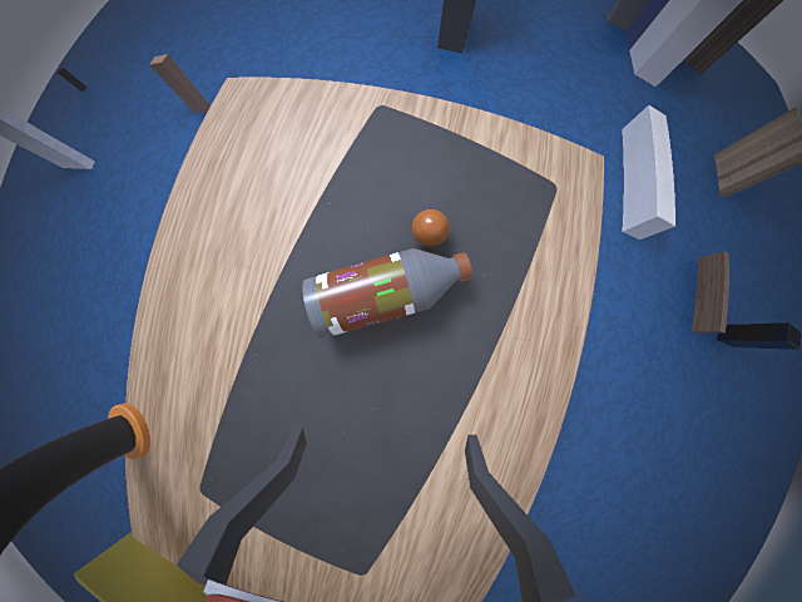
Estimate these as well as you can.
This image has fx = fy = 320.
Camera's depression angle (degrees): 86
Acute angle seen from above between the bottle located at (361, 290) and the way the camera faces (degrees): 72
